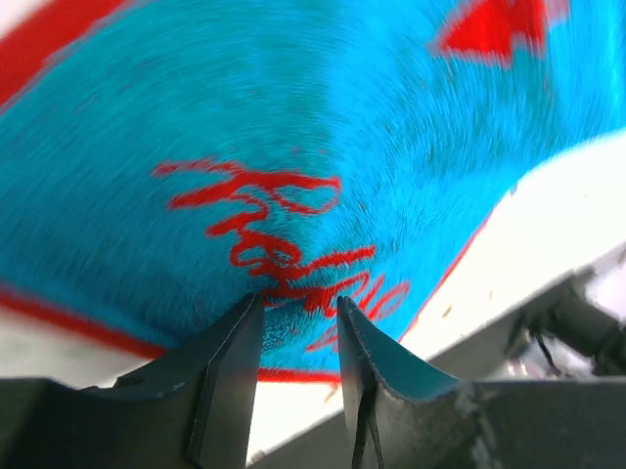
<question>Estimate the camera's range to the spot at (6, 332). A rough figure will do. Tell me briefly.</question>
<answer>99 mm or so.</answer>
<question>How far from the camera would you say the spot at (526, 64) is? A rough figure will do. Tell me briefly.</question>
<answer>171 mm from the camera.</answer>
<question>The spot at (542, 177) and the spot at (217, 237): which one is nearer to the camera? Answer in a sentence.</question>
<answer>The closer one is the spot at (217, 237).</answer>
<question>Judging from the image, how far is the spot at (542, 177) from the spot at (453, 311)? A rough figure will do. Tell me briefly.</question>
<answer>Estimated: 116 mm.</answer>
